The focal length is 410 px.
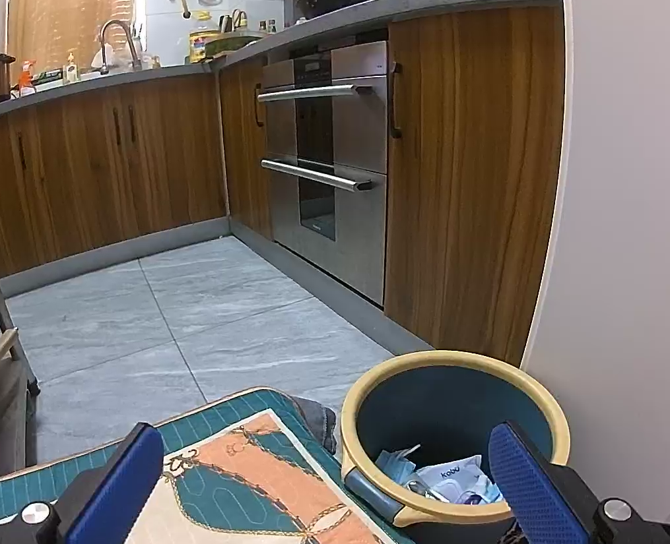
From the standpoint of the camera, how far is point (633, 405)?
14.02 inches

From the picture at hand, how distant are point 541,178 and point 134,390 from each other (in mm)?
919

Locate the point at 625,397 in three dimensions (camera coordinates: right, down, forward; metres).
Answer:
(0.338, 0.134, 0.365)

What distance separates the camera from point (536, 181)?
0.535 metres

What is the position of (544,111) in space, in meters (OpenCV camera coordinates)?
(0.295, -0.234, 0.490)

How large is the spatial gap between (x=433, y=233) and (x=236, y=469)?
54.2cm

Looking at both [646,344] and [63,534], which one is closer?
[63,534]

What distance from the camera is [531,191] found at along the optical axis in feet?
1.793

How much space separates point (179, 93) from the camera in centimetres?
146.7

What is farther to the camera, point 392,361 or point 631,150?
point 392,361

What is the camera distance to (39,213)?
129.2 centimetres

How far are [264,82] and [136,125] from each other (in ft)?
1.988

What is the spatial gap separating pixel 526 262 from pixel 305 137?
0.692 m

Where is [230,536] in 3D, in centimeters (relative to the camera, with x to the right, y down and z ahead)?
(-9.6, 24.0, 30.6)

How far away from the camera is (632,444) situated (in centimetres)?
35.7

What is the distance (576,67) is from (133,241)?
5.408ft

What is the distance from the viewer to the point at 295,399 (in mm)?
563

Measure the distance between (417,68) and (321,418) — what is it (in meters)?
0.616

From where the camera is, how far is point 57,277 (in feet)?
4.609

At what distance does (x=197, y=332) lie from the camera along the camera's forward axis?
42.13 inches

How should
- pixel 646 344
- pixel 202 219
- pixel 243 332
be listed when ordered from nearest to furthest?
1. pixel 646 344
2. pixel 243 332
3. pixel 202 219

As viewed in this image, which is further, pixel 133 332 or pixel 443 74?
pixel 133 332

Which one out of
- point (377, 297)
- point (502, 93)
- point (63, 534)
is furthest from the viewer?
point (377, 297)
